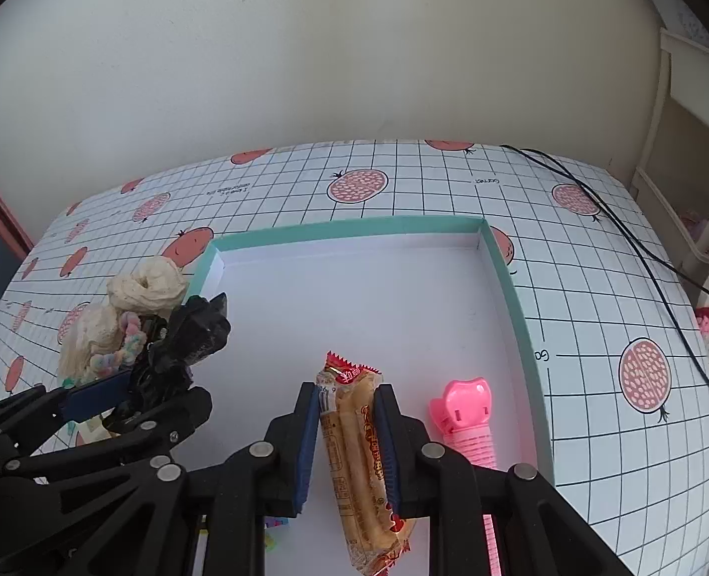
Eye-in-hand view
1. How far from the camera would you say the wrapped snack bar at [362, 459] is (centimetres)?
10 cm.
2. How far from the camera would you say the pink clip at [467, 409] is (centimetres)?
13 cm.
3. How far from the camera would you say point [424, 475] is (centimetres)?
7 cm.
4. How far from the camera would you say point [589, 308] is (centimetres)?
19 cm.
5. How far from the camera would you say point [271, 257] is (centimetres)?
25 cm.
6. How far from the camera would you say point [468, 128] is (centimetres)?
40 cm.
